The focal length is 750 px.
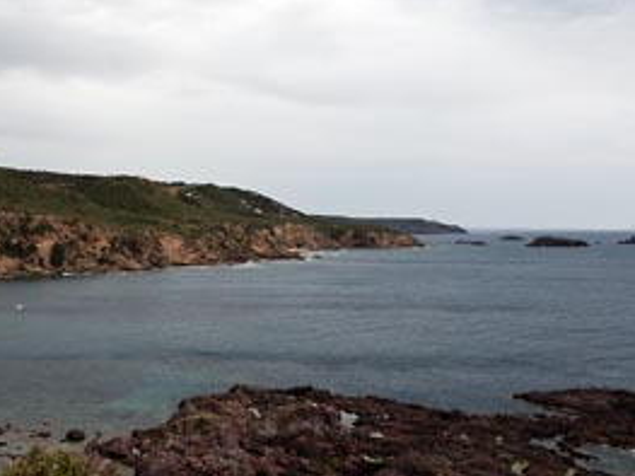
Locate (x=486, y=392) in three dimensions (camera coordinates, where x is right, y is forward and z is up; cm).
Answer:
(1159, 5438, -1096)

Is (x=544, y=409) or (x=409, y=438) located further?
(x=544, y=409)

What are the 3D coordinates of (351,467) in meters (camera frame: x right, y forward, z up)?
(1.50, 36.30, -11.08)

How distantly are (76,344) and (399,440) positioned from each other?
38222 millimetres

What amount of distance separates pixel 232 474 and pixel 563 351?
44.8m

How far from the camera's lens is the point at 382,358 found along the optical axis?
65.9m

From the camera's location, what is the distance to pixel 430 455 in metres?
37.4

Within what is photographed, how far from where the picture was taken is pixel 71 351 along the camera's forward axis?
210 ft

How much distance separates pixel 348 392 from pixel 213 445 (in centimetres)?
1808

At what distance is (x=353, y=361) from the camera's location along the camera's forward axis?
2550 inches

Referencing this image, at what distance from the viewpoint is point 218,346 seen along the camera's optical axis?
69535mm

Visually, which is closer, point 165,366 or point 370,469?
point 370,469

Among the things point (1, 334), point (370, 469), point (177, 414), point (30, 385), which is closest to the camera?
point (370, 469)

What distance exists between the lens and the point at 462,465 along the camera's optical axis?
36.4m

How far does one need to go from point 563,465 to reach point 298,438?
12857 millimetres

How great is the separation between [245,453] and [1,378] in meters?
26.2

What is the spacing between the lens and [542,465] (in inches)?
1468

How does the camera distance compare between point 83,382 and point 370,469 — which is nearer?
point 370,469

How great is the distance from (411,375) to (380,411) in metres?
13.3

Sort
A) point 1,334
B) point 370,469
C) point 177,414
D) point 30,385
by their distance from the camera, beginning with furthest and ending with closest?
point 1,334
point 30,385
point 177,414
point 370,469

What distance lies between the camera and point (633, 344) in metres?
74.6

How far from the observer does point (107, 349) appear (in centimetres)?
6598

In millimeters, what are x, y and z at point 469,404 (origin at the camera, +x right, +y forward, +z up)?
(9727, 50642, -11028)
